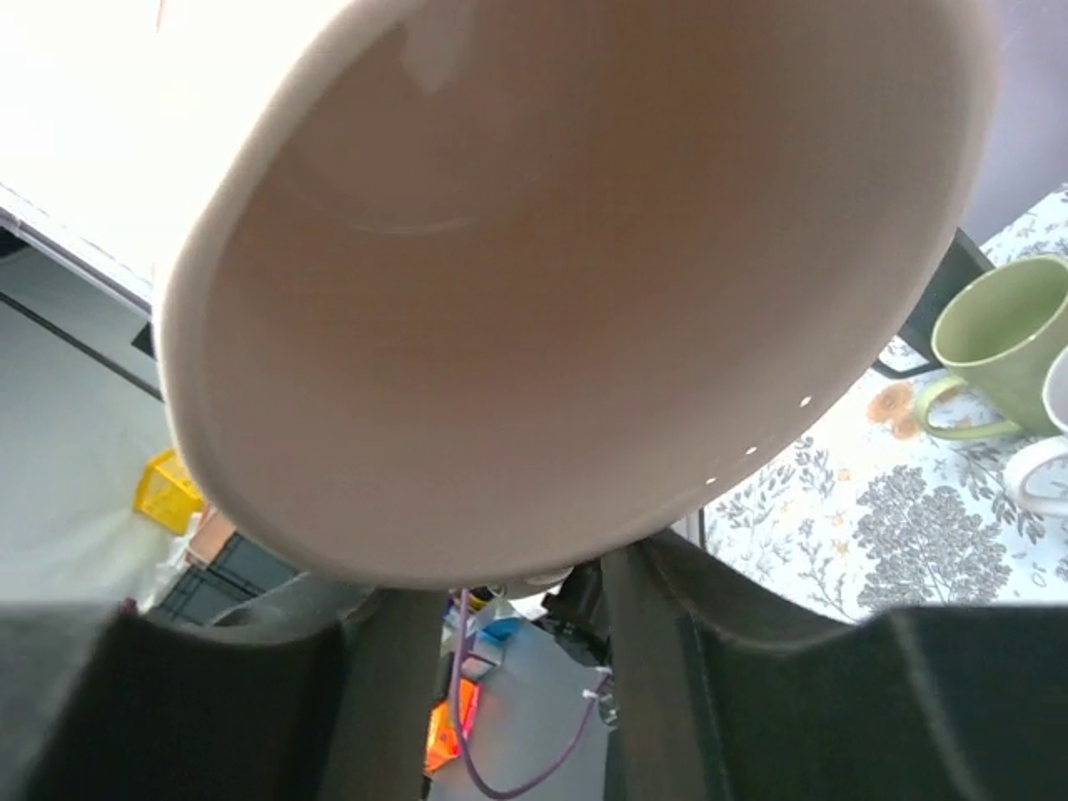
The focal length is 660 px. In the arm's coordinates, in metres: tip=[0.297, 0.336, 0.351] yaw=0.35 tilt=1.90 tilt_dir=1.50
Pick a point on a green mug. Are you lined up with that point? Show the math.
Green mug: pixel (1002, 326)
Spot straight below the gripper: below the picture
Error right in the picture: about 0.180 m
Error up in the picture: about 0.301 m
Picture right, in the arm's axes = (cos(yaw), sin(yaw)) = (cos(0.35), sin(0.35)) = (0.939, 0.343)
Picture up, in the arm's axes = (-sin(yaw), cos(yaw)) = (-0.343, 0.939)
Move = error right * picture right + error up * picture up = 0.180 * (0.939, 0.343) + 0.301 * (-0.343, 0.939) = (0.066, 0.344) m
New position = tip + move = (0.297, 0.336) + (0.066, 0.344) = (0.363, 0.680) m
Distance to move = sqrt(0.066^2 + 0.344^2) = 0.350 m
Lined up (within 0.02 m)? 0.350 >= 0.02, so no
